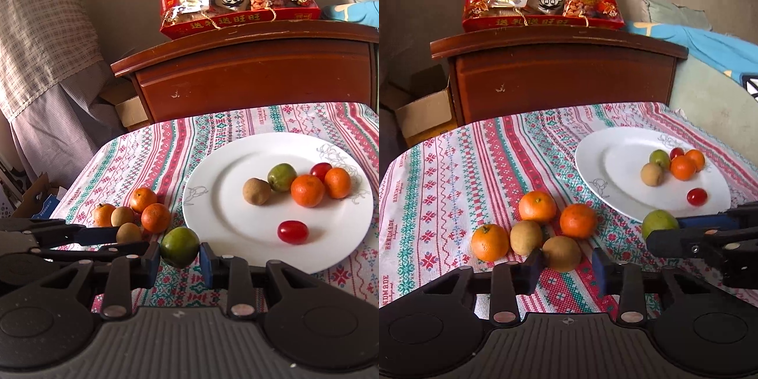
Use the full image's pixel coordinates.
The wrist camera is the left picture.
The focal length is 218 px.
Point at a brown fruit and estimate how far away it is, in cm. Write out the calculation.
Position in the image: (256, 191)
Edges: (252, 205), (260, 179)
Apparent span = √((260 − 252)² + (205 − 179)²) = 27 px
Real span ≈ 2.5 cm
Distance = focal length × real span / apparent span = 218 × 2.5 / 27 = 20.2 cm
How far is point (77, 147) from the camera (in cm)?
54.5
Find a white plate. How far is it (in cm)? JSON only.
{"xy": [210, 204], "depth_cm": 22.4}
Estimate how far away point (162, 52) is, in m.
0.294
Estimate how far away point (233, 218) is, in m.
0.205
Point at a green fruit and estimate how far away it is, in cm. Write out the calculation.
Position in the image: (179, 250)
Edges: (167, 264), (191, 230)
Apparent span = √((191 − 167)² + (264 − 230)²) = 42 px
Real span ≈ 2.8 cm
Distance = focal length × real span / apparent span = 218 × 2.8 / 42 = 14.5 cm
